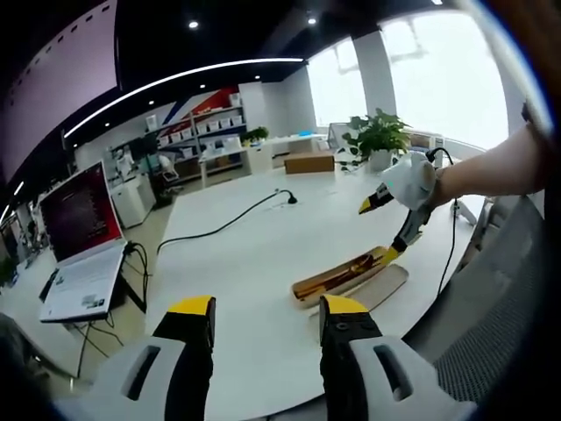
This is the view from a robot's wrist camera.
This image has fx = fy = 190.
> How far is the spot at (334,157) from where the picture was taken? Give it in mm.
1051 millimeters
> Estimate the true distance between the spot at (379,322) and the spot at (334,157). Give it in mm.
980 millimeters
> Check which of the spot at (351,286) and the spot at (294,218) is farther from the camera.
the spot at (294,218)
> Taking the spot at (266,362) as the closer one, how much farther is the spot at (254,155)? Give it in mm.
2797 millimeters
